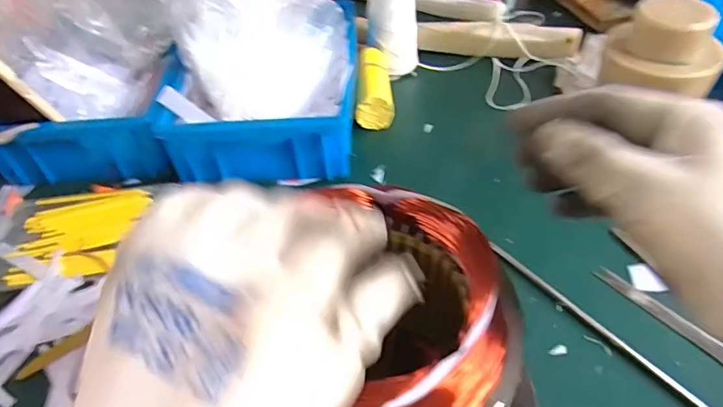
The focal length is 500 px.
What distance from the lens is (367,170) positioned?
550mm

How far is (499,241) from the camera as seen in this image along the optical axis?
0.465 metres

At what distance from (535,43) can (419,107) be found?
187 mm

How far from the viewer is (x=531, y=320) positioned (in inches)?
15.99

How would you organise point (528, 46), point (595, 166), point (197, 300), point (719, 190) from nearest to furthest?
point (197, 300) < point (719, 190) < point (595, 166) < point (528, 46)

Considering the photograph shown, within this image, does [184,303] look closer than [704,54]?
Yes

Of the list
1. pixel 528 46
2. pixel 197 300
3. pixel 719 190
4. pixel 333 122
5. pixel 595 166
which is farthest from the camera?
pixel 528 46

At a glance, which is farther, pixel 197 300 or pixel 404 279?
pixel 404 279

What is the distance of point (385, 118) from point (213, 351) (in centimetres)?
47.8

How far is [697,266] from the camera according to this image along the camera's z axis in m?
0.188

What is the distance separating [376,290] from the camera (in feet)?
0.589

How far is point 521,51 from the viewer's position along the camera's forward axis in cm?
66.7

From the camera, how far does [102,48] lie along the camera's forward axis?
0.639 metres

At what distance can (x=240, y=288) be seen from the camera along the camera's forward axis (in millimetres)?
145

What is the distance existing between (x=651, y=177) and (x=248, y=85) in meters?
0.430

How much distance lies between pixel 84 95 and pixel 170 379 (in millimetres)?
516

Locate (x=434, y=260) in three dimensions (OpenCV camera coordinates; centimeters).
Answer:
(4.2, 3.3, 28.5)

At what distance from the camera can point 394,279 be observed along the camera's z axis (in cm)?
18.2

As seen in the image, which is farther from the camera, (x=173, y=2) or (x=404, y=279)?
(x=173, y=2)

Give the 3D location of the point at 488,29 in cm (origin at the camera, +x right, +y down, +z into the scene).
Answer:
(17.5, -23.9, 68.2)

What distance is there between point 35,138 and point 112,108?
8.7 cm

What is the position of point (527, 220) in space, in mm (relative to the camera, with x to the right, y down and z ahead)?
(162, 16, 484)

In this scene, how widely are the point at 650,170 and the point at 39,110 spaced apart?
1.804ft
